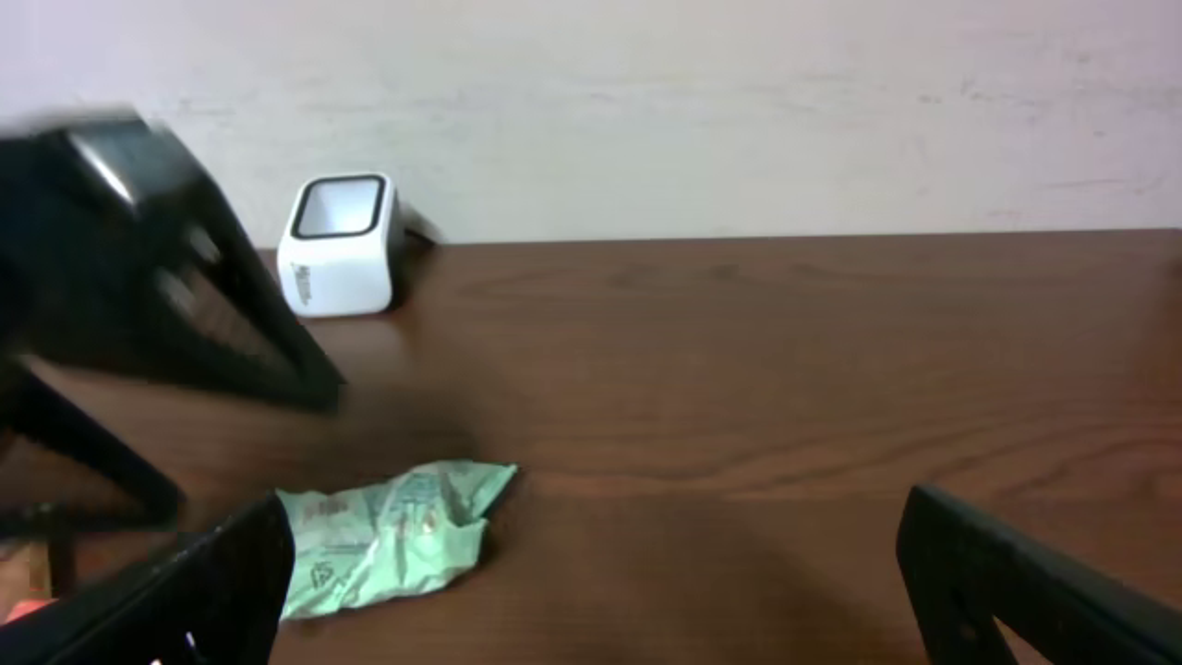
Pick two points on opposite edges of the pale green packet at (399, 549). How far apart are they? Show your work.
Physical size ≈ 5.4 cm
Edges: (387, 483), (408, 595)
Size in the image = √((408 − 387)² + (595 − 483)²) = 114 px
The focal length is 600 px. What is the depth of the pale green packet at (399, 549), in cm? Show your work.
Depth = focal length × physical size ÷ size in the image = 600 × 5.4 ÷ 114 = 28.4 cm
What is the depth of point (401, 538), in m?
0.26
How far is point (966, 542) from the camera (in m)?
0.08
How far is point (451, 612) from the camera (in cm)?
25.9
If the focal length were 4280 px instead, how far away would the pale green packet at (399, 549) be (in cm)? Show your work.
Depth = focal length × physical size ÷ size in the image = 4280 × 5.4 ÷ 114 = 202.7 cm
